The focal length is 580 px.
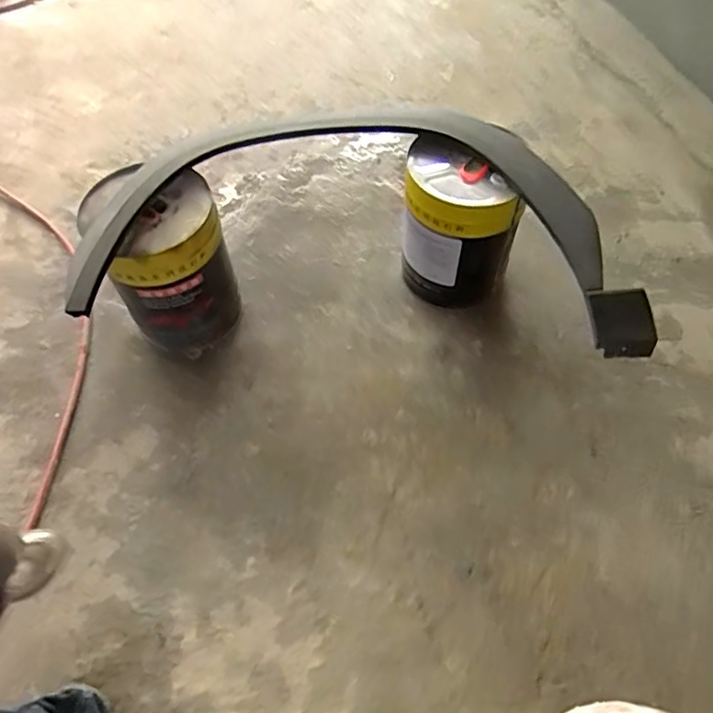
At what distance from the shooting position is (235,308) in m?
1.372

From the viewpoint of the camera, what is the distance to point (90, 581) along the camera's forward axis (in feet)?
3.610

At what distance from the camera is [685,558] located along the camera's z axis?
3.625ft

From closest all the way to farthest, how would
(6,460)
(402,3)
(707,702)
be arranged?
(707,702) < (6,460) < (402,3)

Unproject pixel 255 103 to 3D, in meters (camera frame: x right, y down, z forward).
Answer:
(-0.318, -0.800, 1.825)

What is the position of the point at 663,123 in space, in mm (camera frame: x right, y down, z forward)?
(892, -676, 1676)

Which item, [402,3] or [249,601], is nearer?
[249,601]

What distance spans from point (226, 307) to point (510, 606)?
862 mm

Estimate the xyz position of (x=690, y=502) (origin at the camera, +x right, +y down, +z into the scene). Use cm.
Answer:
(66.8, 29.1, 115.6)

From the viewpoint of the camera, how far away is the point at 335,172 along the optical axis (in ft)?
5.485

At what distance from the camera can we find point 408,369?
1.350 m

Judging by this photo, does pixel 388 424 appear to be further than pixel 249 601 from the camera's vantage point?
Yes

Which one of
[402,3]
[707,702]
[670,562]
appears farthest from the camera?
[402,3]

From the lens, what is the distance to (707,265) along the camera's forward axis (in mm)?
1429

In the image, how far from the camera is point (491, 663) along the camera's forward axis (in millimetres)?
1017

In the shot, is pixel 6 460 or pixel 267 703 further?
pixel 6 460

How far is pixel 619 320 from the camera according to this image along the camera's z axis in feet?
3.269

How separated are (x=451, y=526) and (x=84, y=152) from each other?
1452 millimetres

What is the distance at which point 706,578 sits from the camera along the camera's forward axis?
108.5cm

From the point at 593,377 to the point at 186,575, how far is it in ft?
3.144

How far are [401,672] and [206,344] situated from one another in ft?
2.646

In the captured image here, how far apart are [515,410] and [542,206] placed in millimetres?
441

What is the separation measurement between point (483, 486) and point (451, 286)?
18.15 inches
